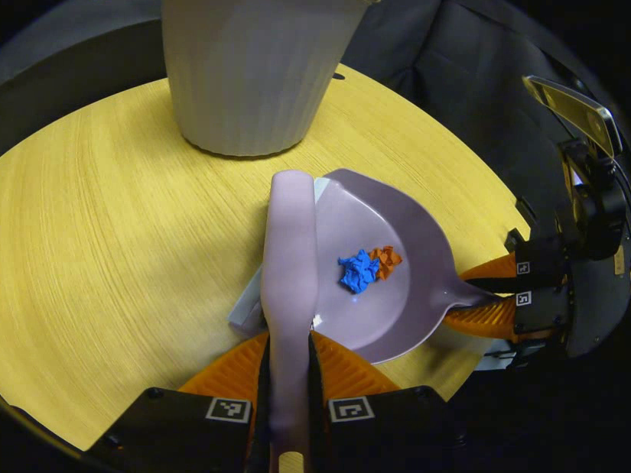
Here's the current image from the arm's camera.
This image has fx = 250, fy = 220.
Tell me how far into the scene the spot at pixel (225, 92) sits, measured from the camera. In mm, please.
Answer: 145 millimetres, roughly.
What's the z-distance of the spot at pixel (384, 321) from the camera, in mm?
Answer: Roughly 196 millimetres from the viewpoint.
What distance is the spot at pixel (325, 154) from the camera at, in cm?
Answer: It's 26.8 centimetres away.
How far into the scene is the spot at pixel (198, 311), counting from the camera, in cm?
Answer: Depth: 15.3 centimetres.
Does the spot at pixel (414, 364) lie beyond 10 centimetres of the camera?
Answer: Yes
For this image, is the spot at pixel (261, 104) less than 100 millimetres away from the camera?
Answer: No
